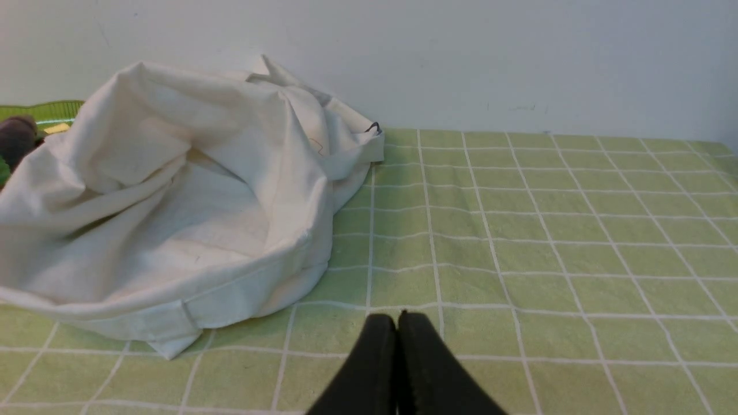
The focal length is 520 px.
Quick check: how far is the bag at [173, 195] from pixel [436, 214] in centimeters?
20.2
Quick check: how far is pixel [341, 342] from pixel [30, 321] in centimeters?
18.9
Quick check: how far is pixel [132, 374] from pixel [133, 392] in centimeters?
1.2
